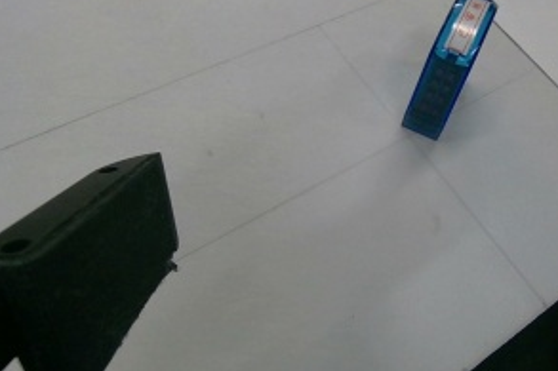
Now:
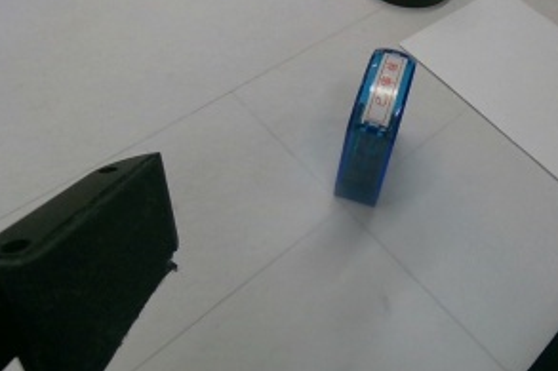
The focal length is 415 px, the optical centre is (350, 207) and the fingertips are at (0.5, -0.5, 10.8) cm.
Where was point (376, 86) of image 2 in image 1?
[459, 22]
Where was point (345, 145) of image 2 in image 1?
[421, 78]
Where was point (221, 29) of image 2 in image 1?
out of view
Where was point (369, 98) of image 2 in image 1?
[451, 32]
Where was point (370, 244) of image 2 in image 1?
[429, 171]
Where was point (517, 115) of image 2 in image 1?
out of view
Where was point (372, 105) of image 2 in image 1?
[454, 37]
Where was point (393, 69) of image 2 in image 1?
[476, 8]
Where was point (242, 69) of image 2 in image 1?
[330, 7]
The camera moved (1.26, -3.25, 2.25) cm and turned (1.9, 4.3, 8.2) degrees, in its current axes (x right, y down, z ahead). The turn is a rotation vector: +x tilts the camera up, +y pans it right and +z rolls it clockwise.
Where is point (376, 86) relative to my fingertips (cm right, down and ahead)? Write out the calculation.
Same point in image 1: (459, 22)
Lens distortion: small
Without the rotation = (459, 22) rotated by (-1.9, -4.3, -8.2) degrees = (400, 30)
Disparity in y = 30 − 86 = -56 px
Pixels from centre = 30 − 207 = -177 px
Depth = (focal length × move down − pixels from centre × move ahead) / disparity = (415 × (-3.25) − (-177) × 2.25) / (-56) = (-1348.75 − (-398.25)) / (-56) = -950.5 / (-56) = 17.0 cm
Right of the camera = (x − centre x) × depth / focal length = (376 − 350) × 17.0 / 415 = 1.1 cm
Down from the camera = (y − centre y) × depth / focal length = (86 − 207) × 17.0 / 415 = -5.0 cm
From the fingertips = (right, down, depth) − fingertips = (1.1, -5.0, 17.0) − (0.5, -0.5, 10.8) = (0.6, -4.5, 6.2) cm
Is that point where the fingertips would close? no
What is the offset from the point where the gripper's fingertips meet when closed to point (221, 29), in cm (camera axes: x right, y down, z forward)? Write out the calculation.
Same point in image 1: out of view, so can't triangulate
Estimated depth ≈ 24.6 cm
Right of the camera ≈ -7.7 cm
Down from the camera ≈ -10.7 cm
From the fingertips = (right, down, depth) − fingertips = (-7.7, -10.7, 24.6) − (0.5, -0.5, 10.8) = (-8.2, -10.2, 13.8) cm
Is that point where the fingertips would close? no
